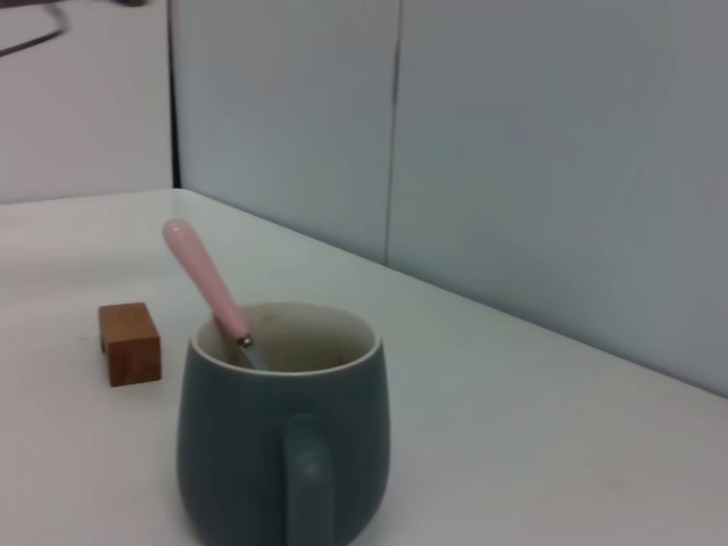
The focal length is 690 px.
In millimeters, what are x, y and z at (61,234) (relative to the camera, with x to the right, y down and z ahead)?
(-311, -40, 699)

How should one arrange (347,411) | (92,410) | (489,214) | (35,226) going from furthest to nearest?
(35,226)
(489,214)
(92,410)
(347,411)

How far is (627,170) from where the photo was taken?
0.473 meters

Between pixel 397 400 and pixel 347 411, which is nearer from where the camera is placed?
pixel 347 411

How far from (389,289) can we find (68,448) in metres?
0.315

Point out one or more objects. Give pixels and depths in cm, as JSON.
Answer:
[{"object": "cup", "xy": [282, 427], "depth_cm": 24.9}, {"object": "spoon", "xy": [206, 276], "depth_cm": 29.6}]

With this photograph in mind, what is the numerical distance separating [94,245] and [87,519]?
42.4 centimetres

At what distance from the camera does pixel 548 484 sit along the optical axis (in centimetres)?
34.7

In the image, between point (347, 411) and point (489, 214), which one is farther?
point (489, 214)

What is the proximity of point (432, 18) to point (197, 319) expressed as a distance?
0.308 m

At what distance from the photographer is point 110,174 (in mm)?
871

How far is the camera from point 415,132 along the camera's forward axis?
2.004 ft

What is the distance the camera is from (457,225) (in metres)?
0.597

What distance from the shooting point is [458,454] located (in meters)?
0.367

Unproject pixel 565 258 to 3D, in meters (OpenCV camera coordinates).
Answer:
(0.147, -0.012, 0.523)

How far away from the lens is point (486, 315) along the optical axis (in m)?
0.559

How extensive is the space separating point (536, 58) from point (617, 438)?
0.276 meters

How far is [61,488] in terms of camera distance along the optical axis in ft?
1.052
